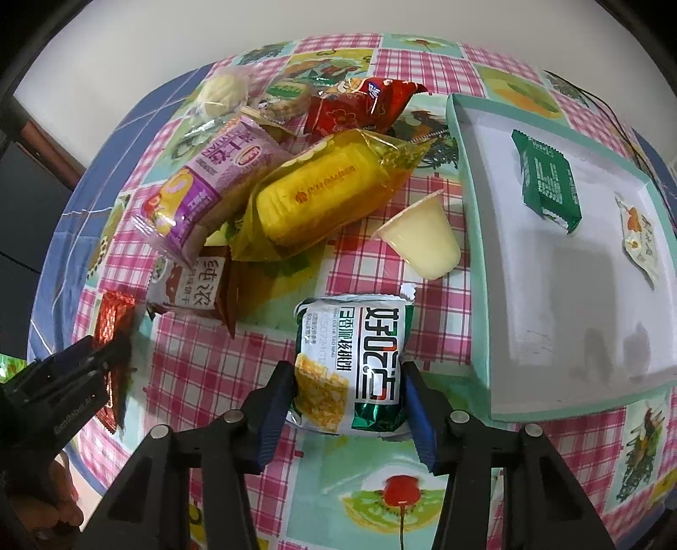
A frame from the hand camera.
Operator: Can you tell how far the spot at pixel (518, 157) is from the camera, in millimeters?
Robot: Close to 155 mm.
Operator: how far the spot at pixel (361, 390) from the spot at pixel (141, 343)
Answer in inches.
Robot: About 7 in, straight-line.
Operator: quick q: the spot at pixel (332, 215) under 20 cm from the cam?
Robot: Yes.
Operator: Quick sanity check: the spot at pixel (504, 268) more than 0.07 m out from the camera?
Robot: Yes.
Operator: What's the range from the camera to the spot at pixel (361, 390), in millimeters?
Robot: The depth is 102 mm.
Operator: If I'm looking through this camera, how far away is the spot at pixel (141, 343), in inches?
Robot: Estimated at 6 in.
